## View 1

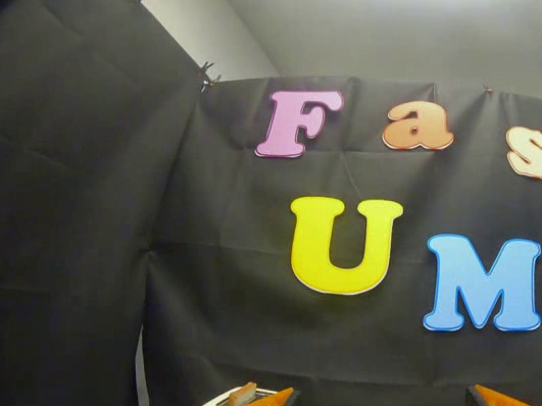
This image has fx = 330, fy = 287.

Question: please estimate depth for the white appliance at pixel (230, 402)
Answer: 51.2 cm

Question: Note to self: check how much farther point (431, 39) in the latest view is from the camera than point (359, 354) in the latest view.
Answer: 114.8 cm

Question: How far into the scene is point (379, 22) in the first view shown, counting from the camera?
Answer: 193.0 cm

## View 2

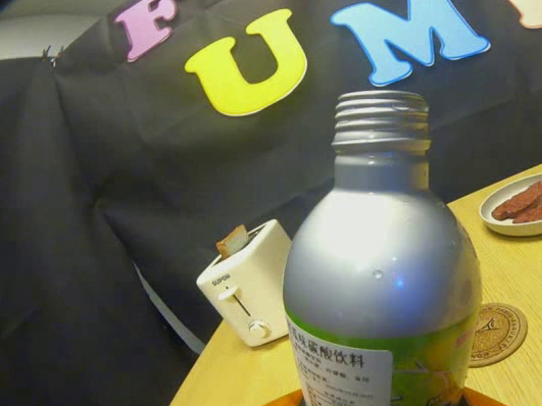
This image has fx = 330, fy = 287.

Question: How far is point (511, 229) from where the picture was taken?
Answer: 36.9 cm

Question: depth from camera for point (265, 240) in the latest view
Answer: 51.9 cm

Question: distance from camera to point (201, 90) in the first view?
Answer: 131.7 cm

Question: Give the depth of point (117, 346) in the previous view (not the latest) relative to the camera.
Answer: 84.8 cm

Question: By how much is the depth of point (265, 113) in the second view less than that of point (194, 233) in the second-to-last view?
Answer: 22.1 cm

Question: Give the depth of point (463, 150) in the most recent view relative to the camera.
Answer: 67.2 cm

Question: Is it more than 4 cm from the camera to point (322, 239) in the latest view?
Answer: yes

